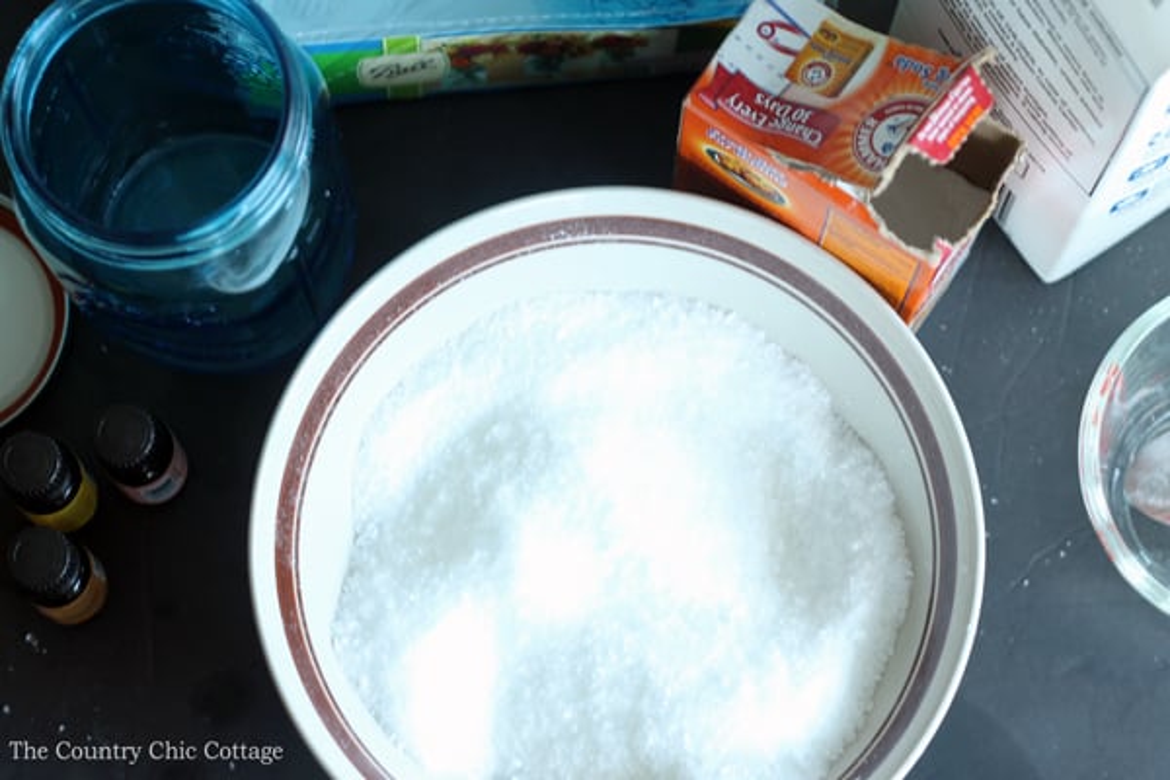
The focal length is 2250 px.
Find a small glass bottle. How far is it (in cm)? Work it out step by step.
Location: (141, 455)
Edge pixels: (106, 410), (174, 496)
Size in the image = √((174 - 106)² + (496 - 410)²) = 110 px
Real size ≈ 3.6 cm
Depth = focal length × real size / size in the image = 2250 × 3.6 / 110 = 73.6 cm
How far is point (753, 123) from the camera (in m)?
0.719
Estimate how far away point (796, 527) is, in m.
0.746
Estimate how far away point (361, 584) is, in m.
0.742
